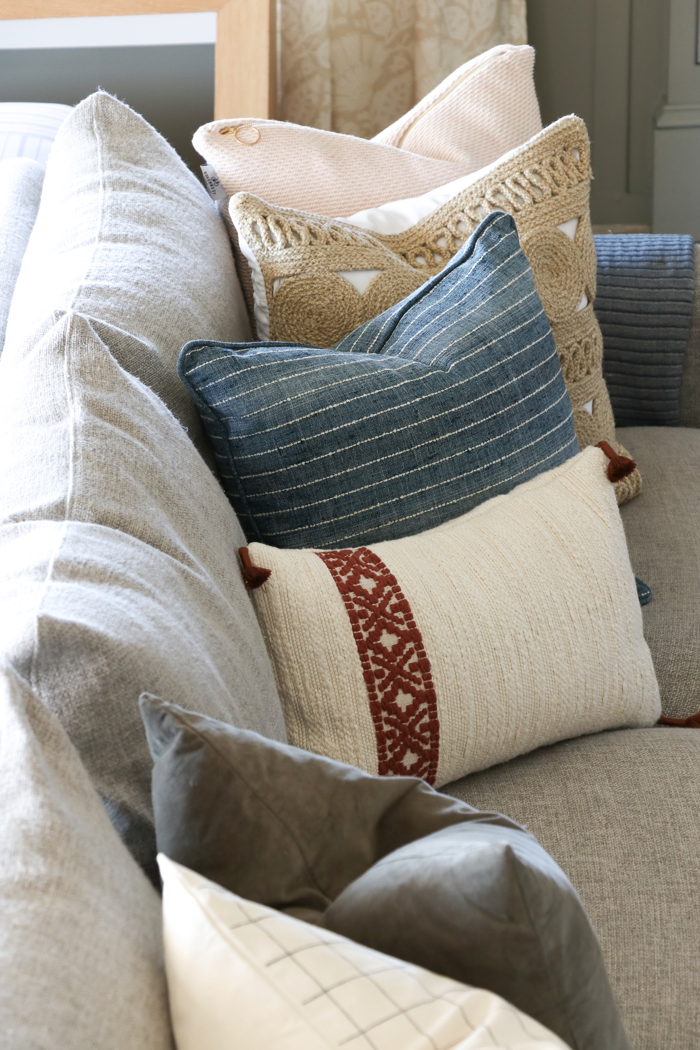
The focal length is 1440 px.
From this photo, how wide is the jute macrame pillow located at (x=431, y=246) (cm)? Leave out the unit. 48.0
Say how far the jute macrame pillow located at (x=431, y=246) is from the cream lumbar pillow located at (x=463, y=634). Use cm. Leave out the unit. 67.3
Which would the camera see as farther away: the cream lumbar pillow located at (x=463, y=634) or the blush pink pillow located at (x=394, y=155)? blush pink pillow
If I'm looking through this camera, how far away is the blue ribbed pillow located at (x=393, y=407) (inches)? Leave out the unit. 63.8
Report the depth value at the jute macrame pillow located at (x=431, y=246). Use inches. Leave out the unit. 77.9
